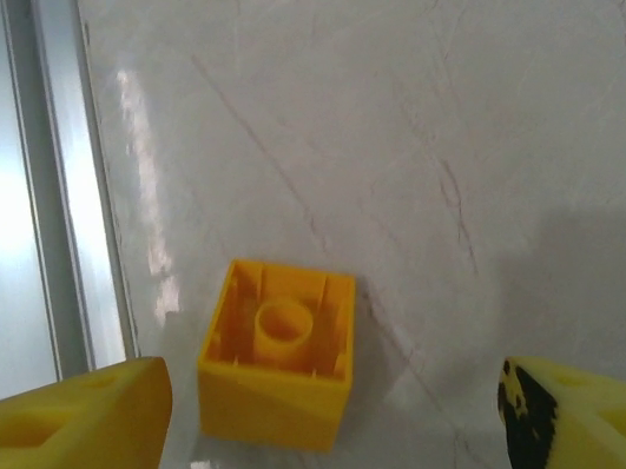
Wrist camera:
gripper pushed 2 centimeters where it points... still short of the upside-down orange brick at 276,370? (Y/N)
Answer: N
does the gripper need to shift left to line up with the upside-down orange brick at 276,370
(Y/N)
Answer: Y
